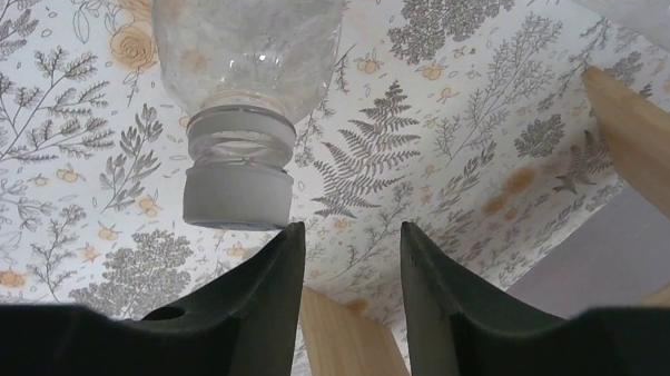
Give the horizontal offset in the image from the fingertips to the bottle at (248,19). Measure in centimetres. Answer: 3.0 to the left
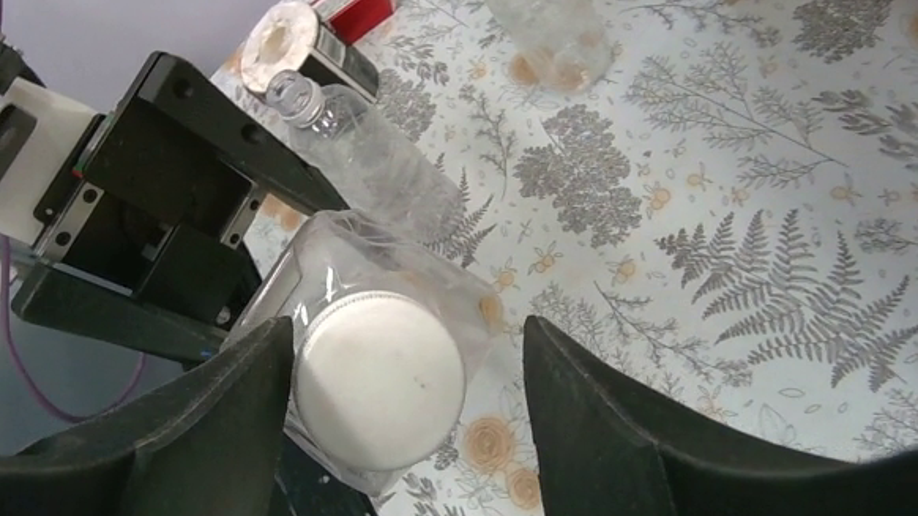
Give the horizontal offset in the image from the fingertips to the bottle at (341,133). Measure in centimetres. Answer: 4.7 to the left
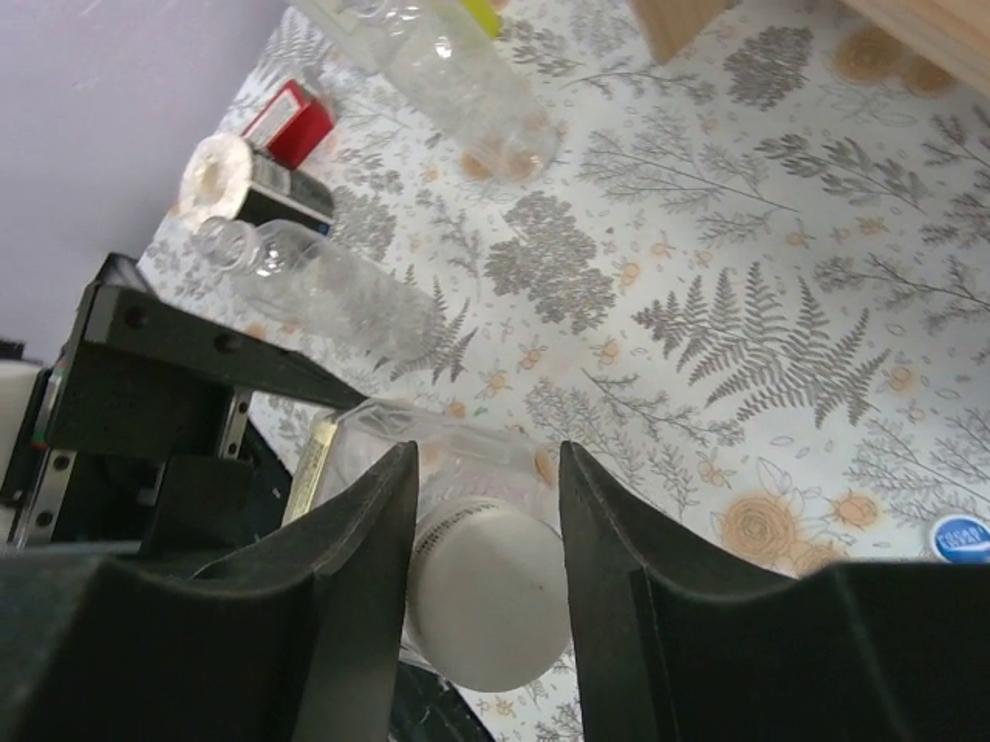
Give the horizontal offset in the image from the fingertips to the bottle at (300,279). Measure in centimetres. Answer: 12.1 to the left
